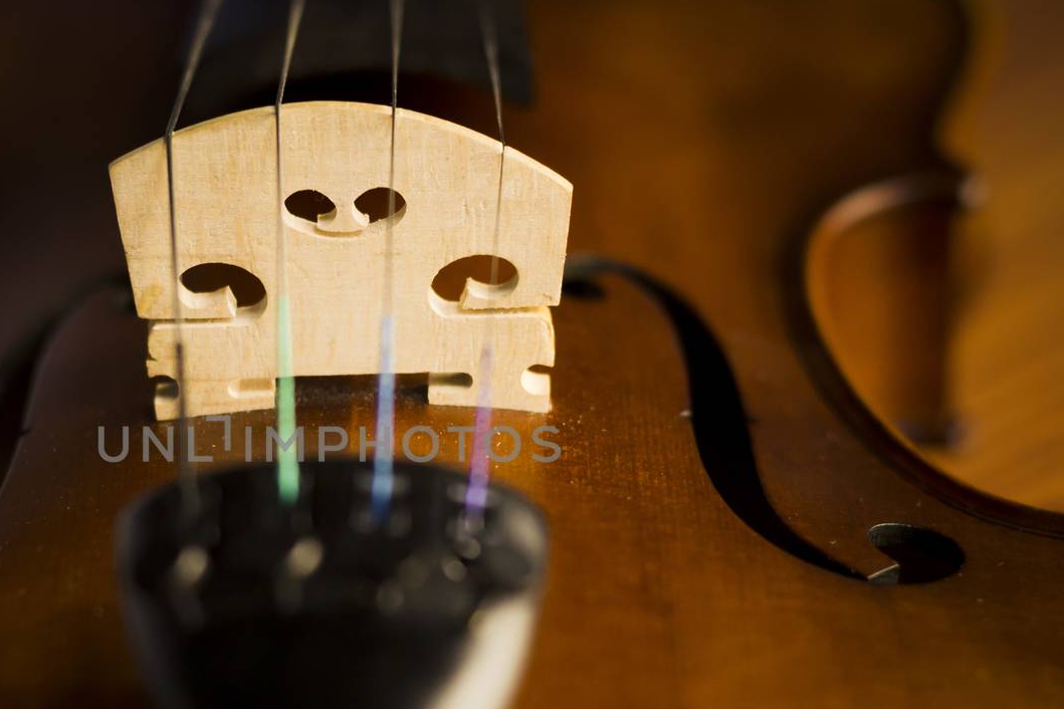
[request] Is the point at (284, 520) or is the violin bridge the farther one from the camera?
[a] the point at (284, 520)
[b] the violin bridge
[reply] b
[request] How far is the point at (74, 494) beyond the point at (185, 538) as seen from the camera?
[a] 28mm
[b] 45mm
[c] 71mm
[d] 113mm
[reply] a
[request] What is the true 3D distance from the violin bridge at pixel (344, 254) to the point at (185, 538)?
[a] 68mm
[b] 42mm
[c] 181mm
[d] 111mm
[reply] b
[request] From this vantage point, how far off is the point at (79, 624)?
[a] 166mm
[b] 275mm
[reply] a
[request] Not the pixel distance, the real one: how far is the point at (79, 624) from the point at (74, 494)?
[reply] 21mm.
